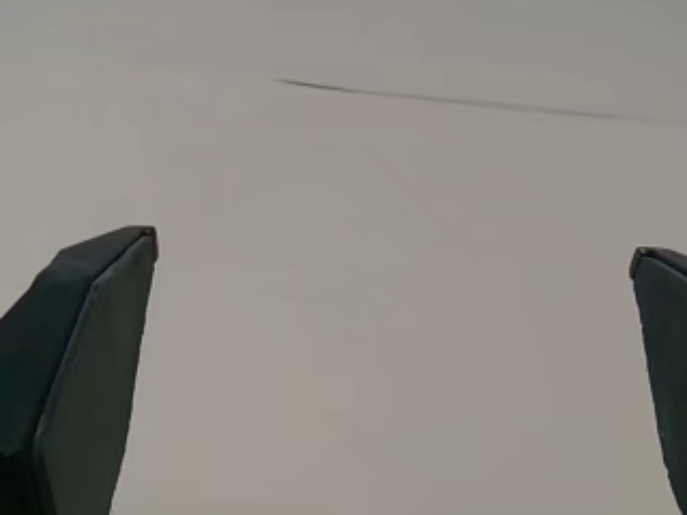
### Please report the distance between the lens and point column 69, row 421. Roughly is fine.
Estimated at 0.09 m.

### Checking: how far is point column 155, row 194 from my camera right now? Roughly is fine.
Somewhere near 0.33 m.

### State how much farther from the camera point column 484, row 37 is than point column 632, row 217. Roughly is fine.
Point column 484, row 37 is farther by 0.16 m.

### dist point column 473, row 408 to point column 202, row 5? Roughly is fine.
Best guess: 0.37 m.

### Can you tell how far point column 473, row 408 is from the camera? Roughly is fine.
It's roughly 0.24 m from the lens.

### How far away does point column 54, row 26 sit from the point where this was shot? Roughly is fine.
0.49 m from the camera.

### Find the distance between point column 69, row 421 and point column 484, row 37. Roughly is fine.
My estimate is 0.44 m.

